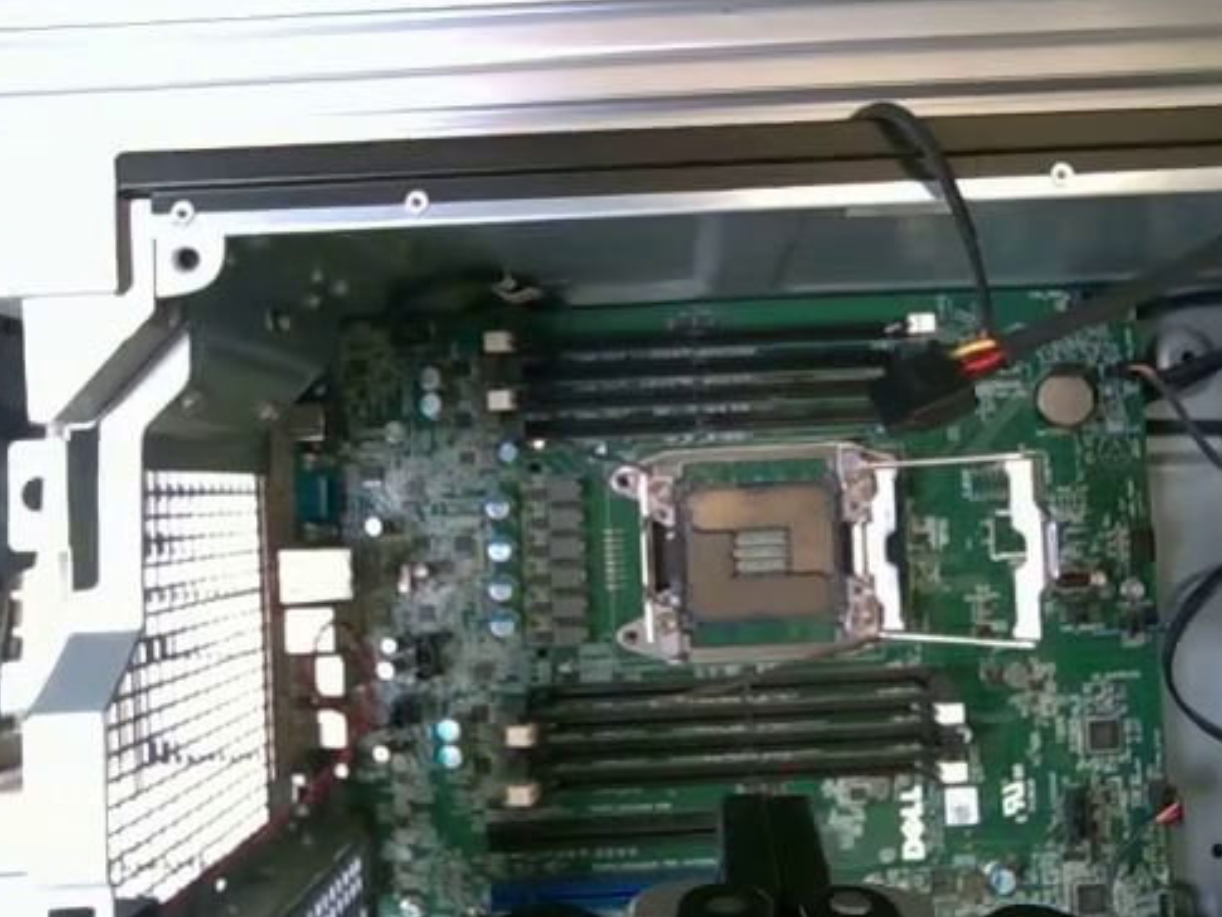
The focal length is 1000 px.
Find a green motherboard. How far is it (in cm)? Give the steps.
Pixel: (661, 580)
Opposite edges: (363, 637), (1152, 613)
Span in pixels = sqrt((1152 - 363)^2 + (637 - 613)^2) = 789 px
True span ≈ 28.5 cm
Distance from the camera = focal length * true span / span in pixels = 1000 * 28.5 / 789 = 36.1 cm
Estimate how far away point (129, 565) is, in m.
0.222
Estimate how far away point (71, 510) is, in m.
0.223
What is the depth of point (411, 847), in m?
0.355
